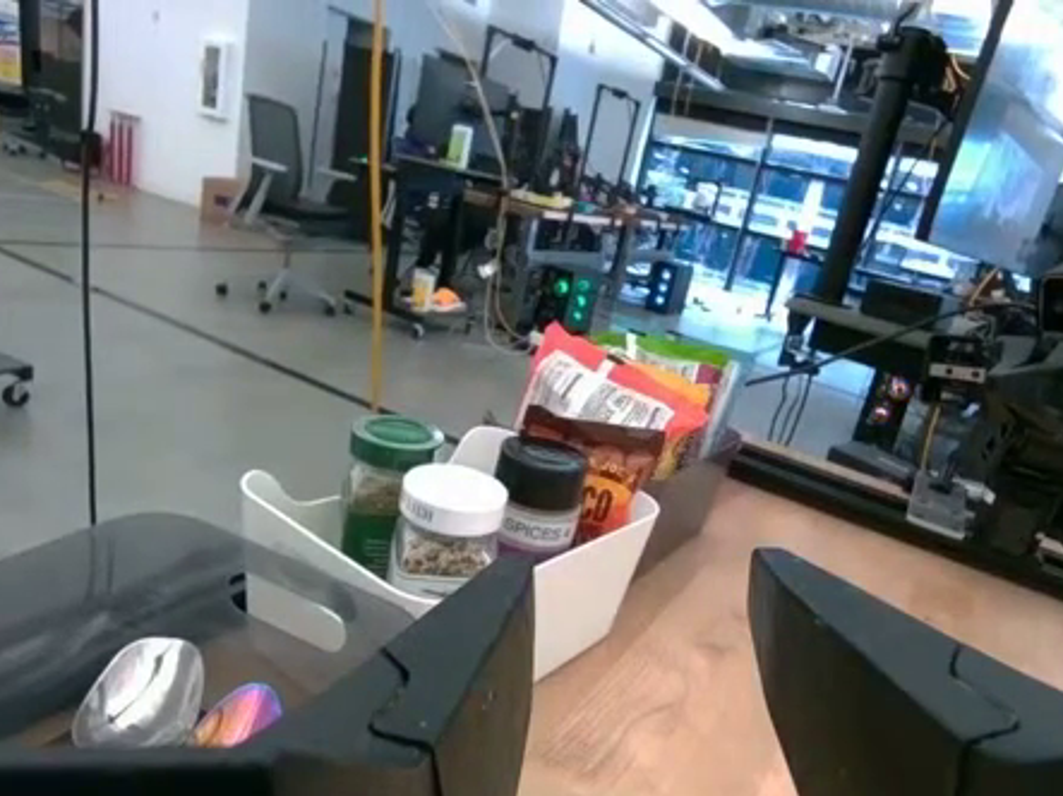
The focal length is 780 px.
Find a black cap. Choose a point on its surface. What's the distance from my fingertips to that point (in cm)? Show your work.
Where the fingertips would meet: at (637, 575), depth ≈ 11.0 cm
Black cap: at (541, 468), depth ≈ 36.2 cm
Ahead = object depth − fingertip depth = 36.2 − 11.0 = 25.2 cm
Right of the fingertips ≈ -2.1 cm
Down from the fingertips ≈ -0.6 cm
Total distance = √(ahead² + right² + down²) = √(25.2² + (-2.1)² + (-0.6)²) = 25.3 cm
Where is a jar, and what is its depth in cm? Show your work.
Pixel: (454, 495)
Opposite edges: (399, 523), (496, 538)
Apparent size = √((496 − 399)² + (538 − 523)²) = 98 px
Real size ≈ 4.0 cm
Distance = focal length × real size / apparent size = 780 × 4.0 / 98 = 31.8 cm
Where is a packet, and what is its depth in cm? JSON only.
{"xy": [620, 447], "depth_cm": 41.9}
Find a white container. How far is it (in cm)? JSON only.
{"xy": [584, 579], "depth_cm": 38.4}
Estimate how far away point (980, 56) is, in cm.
92.8
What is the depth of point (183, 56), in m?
5.590
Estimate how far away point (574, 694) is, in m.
0.395
